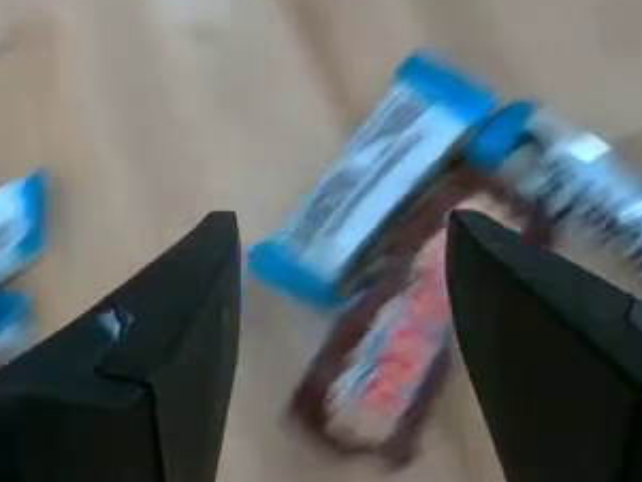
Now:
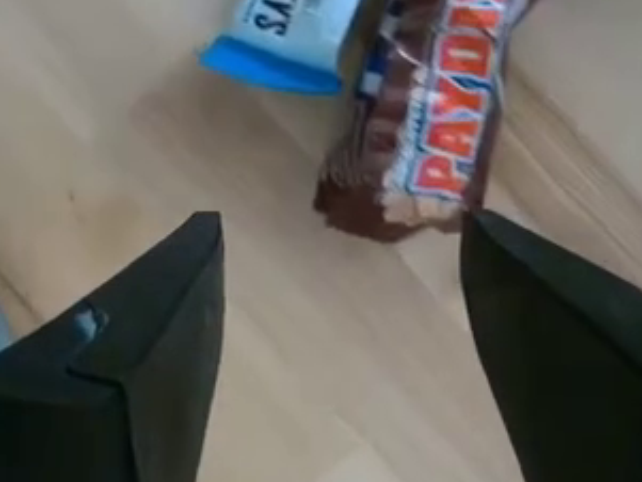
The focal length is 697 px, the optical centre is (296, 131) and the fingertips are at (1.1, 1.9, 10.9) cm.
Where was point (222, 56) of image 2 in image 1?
[261, 254]
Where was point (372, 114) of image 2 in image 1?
[344, 325]
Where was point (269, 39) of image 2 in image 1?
[294, 250]
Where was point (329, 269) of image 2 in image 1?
[287, 471]
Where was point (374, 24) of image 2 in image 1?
[367, 262]
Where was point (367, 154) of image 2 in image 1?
[332, 357]
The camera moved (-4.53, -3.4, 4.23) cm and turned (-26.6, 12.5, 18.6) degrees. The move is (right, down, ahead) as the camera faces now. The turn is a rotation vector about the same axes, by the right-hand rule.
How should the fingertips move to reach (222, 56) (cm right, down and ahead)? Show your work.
Match in image 1: (261, 254)
Lens distortion: small
Without the rotation = (261, 254) rotated by (26.6, -12.5, -18.6) degrees = (91, -42)
Disparity in x = 91 − 222 = -131 px
Pixels from centre = 91 − 296 = -205 px
Depth = (focal length × move right − pixels from centre × move ahead) ÷ disparity = (697 × (-4.53) − (-205) × 4.23) ÷ (-131) = (-3157.41 − (-867.15)) ÷ (-131) = -2290.26 ÷ (-131) = 17.5 cm
Right of the camera = (x − centre x) × depth ÷ focal length = (222 − 296) × 17.5 ÷ 697 = -1.9 cm
Down from the camera = (y − centre y) × depth ÷ focal length = (56 − 131) × 17.5 ÷ 697 = -1.9 cm
From the fingertips = (right, down, depth) − fingertips = (-1.9, -1.9, 17.5) − (1.1, 1.9, 10.9) = (-3.0, -3.8, 6.6) cm
Between the fingers? no
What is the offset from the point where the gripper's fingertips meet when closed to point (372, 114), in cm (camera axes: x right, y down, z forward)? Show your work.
Match in image 1: (344, 325)
Lens distortion: small
Without the rotation = (344, 325) rotated by (26.6, -12.5, -18.6) degrees = (198, -1)
Disparity in x = 198 − 372 = -174 px
Pixels from centre = 198 − 296 = -98 px
Depth = (focal length × move right − pixels from centre × move ahead) ÷ disparity = (697 × (-4.53) − (-98) × 4.23) ÷ (-174) = (-3157.41 − (-414.54)) ÷ (-174) = -2742.87 ÷ (-174) = 15.8 cm
Right of the camera = (x − centre x) × depth ÷ focal length = (372 − 296) × 15.8 ÷ 697 = 1.7 cm
Down from the camera = (y − centre y) × depth ÷ focal length = (114 − 131) × 15.8 ÷ 697 = -0.4 cm
From the fingertips = (right, down, depth) − fingertips = (1.7, -0.4, 15.8) − (1.1, 1.9, 10.9) = (0.6, -2.3, 4.9) cm
Between the fingers? no
